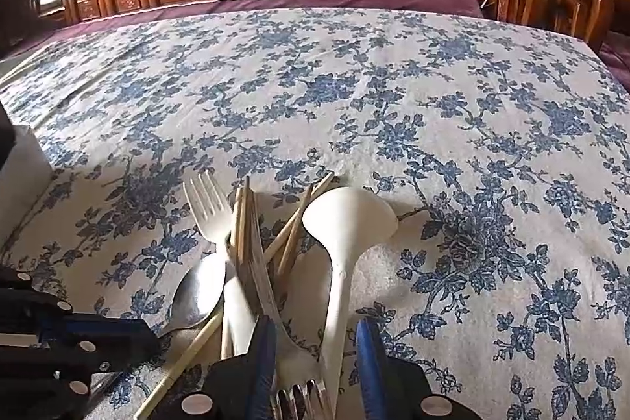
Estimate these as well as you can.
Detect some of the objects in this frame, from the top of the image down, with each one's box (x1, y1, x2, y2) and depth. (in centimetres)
1. white plastic fork: [182, 172, 256, 355]; 25.7 cm
2. wooden chopstick: [274, 184, 316, 300]; 21.5 cm
3. metal spoon: [83, 254, 234, 416]; 21.4 cm

